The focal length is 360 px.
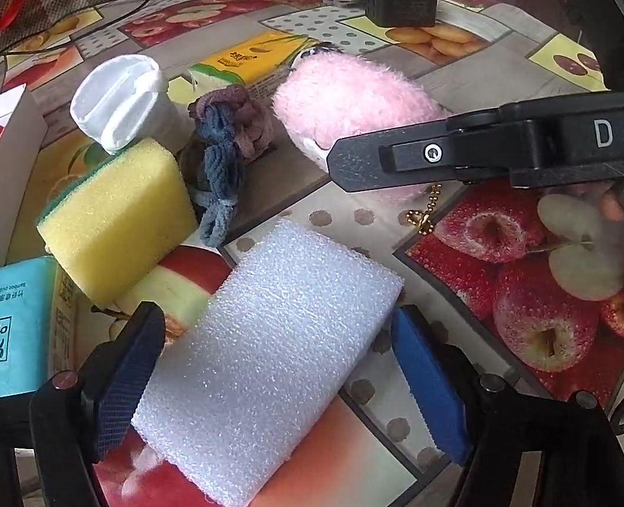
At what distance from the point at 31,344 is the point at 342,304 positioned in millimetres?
103

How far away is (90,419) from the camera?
6.1 centimetres

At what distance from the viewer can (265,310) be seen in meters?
0.111

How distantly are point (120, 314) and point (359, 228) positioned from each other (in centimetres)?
10.5

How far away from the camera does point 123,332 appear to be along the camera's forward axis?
0.290 feet

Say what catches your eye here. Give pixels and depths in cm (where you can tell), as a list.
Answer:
- table (586, 376)
- white foam block (268, 368): 10.2 cm

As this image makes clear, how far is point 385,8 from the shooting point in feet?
0.875

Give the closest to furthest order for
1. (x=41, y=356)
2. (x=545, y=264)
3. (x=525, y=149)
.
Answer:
1. (x=525, y=149)
2. (x=41, y=356)
3. (x=545, y=264)

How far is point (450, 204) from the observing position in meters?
0.159

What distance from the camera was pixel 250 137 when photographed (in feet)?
0.481

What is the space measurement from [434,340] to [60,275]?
0.128 metres

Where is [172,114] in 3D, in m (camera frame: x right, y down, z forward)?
(-0.057, -0.057, 0.132)

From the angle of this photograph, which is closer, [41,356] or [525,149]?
[525,149]

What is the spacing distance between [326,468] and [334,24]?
1.094ft

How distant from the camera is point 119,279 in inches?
4.82

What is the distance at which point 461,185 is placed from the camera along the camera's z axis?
0.166 metres

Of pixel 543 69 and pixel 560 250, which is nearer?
pixel 560 250

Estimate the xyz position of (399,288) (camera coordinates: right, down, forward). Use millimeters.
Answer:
(29, 12, 119)
